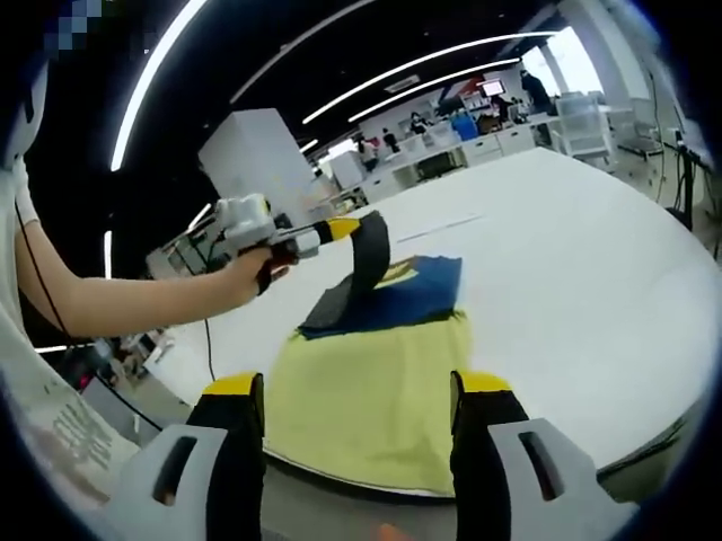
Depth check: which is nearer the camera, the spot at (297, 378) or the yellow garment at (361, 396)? the yellow garment at (361, 396)
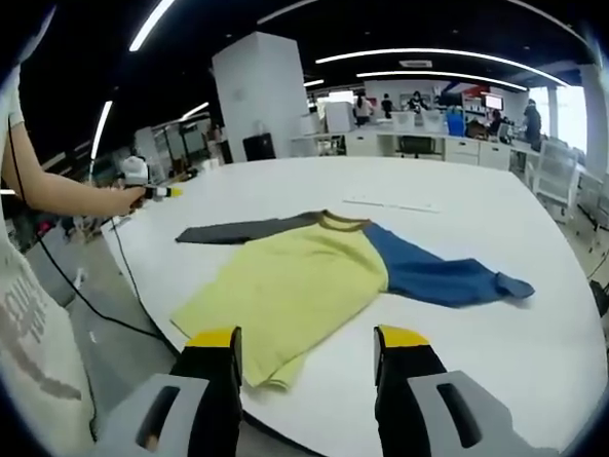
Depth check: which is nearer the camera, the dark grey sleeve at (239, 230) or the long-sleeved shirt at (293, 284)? the long-sleeved shirt
